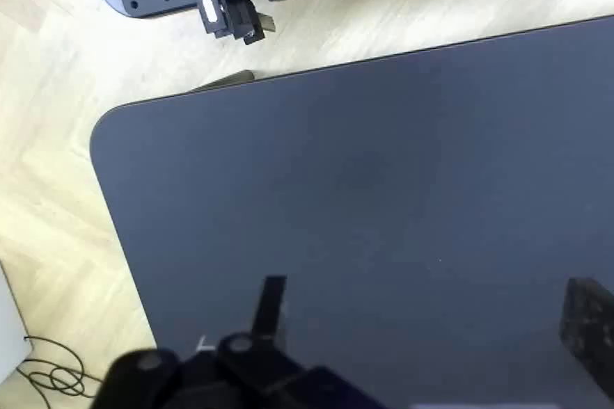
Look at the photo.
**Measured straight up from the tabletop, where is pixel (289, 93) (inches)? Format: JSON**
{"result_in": 0.0}

